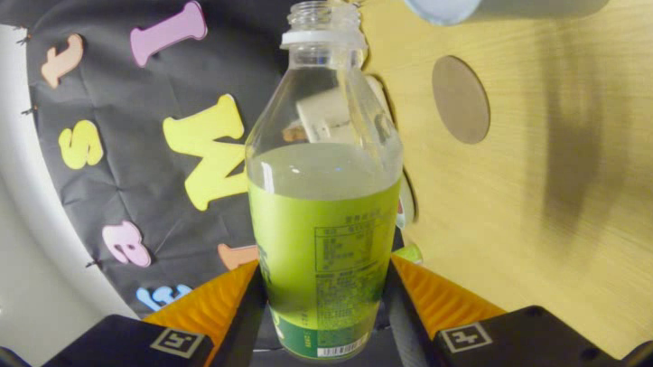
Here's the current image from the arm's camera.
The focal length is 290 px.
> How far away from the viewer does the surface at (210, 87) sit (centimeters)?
Around 72.8 centimeters.
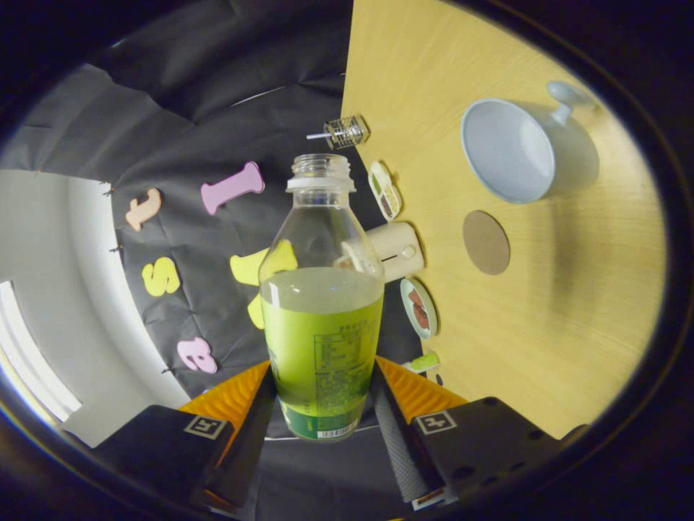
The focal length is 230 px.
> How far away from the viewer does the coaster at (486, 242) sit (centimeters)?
Around 31.7 centimeters.
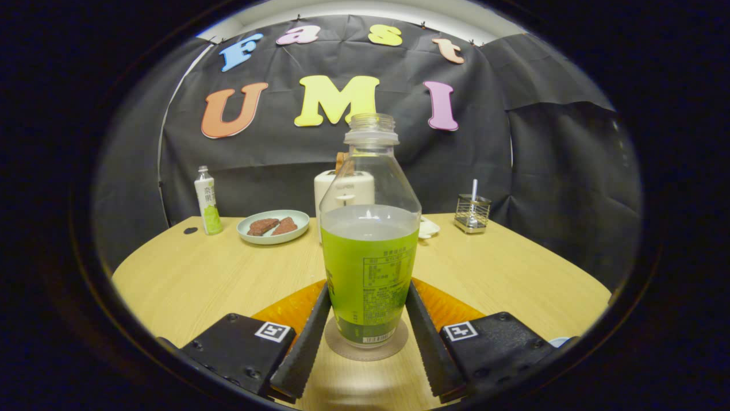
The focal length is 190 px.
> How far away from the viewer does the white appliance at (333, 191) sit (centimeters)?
Around 10.4 centimeters.
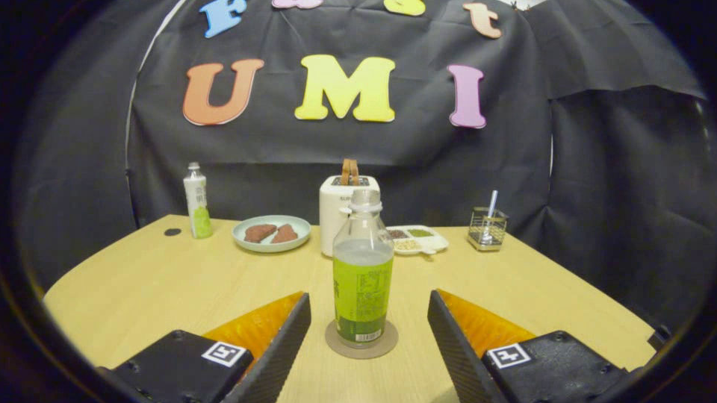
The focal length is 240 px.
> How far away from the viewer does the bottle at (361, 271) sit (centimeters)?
Around 21.2 centimeters.
